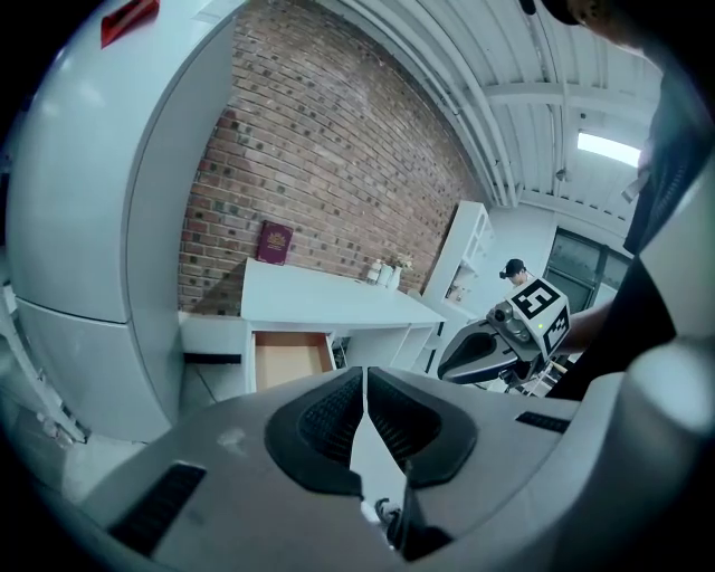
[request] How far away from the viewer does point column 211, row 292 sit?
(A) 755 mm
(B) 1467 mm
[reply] A
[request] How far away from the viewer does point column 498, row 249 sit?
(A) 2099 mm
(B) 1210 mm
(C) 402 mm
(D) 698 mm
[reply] A
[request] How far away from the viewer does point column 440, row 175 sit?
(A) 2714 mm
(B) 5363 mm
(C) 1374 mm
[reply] C
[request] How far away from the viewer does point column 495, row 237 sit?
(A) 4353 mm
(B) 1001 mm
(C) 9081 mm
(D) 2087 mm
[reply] D
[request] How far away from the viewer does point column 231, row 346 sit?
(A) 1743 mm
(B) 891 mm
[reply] B
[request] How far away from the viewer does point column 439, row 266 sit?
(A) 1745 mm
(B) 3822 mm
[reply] A
